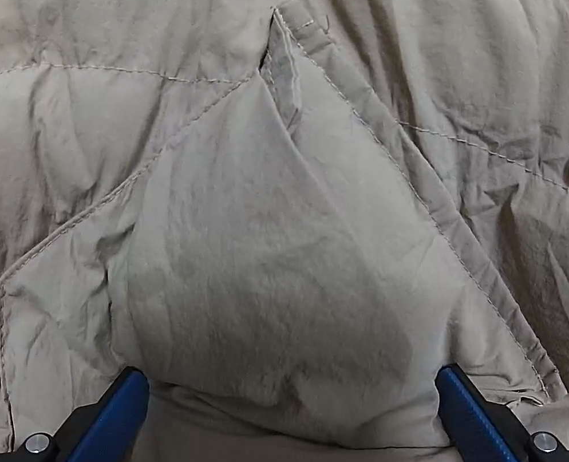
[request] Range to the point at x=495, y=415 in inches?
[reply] 2.7 in
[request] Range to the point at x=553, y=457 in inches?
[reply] 1.9 in
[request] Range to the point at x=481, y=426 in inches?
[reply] 2.7 in
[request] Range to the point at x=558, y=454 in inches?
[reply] 1.9 in
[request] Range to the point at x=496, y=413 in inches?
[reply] 2.8 in
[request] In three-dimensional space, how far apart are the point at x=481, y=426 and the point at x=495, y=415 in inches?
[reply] 0.2 in
